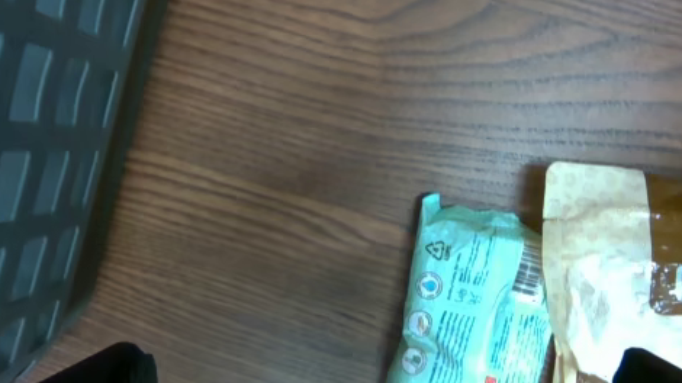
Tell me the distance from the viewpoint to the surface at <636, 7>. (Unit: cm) That's 22.6cm.
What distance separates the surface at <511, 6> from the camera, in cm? It's about 23.5cm away.
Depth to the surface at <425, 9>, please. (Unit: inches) 9.5in.
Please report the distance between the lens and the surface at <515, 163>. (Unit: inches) The depth is 9.4in.
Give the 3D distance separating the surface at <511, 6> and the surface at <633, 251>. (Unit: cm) Roughly 13.3cm in a straight line.
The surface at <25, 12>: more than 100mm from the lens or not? yep
